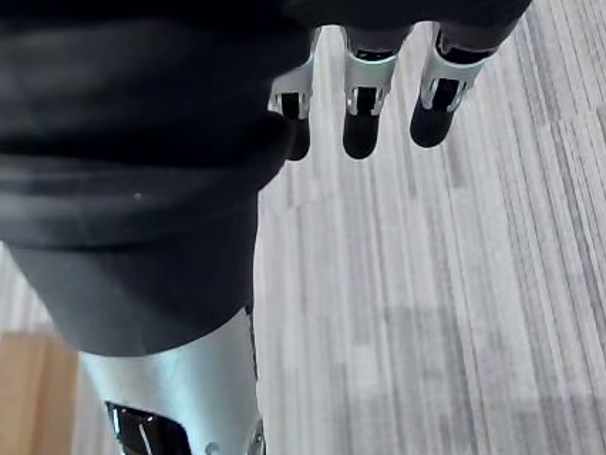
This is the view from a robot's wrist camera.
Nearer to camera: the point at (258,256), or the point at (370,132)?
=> the point at (370,132)
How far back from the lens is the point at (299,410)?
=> 71 cm
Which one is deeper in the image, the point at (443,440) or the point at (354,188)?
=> the point at (354,188)
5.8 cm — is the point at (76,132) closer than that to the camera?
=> yes
